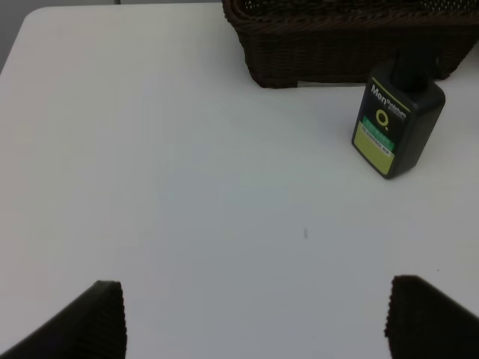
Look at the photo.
(1) Estimate the sideways and vertical offset of the dark brown basket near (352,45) from the gripper's line of sight. Answer in meters. Count right and down as positive.
Solution: (0.111, -0.021)
(2) How far is the dark brown basket from me, looking through this camera? Answer in meters.
Solution: 0.467
(3) Left/right offset of the dark green bottle with respect to the end effector? Answer in meters. Positive means right.
Solution: 0.126
(4) camera to the dark green bottle distance pls
Answer in meters.
Solution: 0.382
